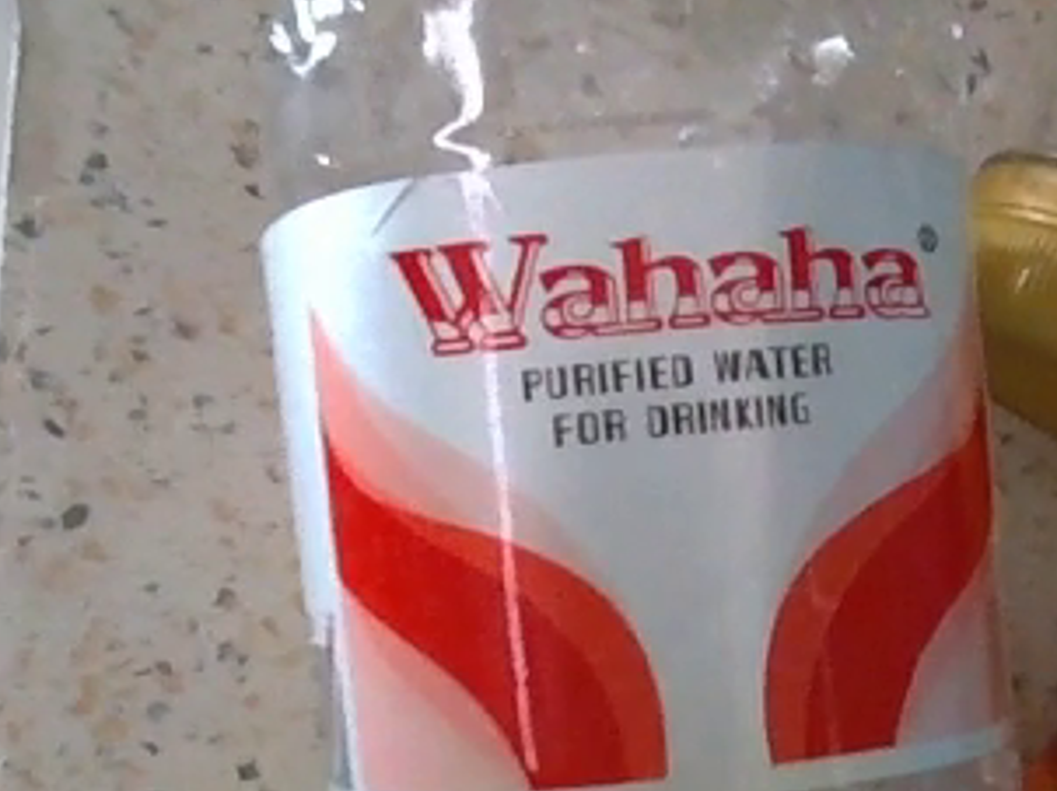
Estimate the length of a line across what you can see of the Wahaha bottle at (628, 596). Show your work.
Physical size ~ 5.4 cm
Edges: (316, 628), (988, 560)
Size in the image = sqrt((988 - 316)**2 + (628 - 560)**2) = 675 px
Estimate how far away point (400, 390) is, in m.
0.101
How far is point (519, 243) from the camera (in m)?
0.099
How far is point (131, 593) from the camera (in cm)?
15.6
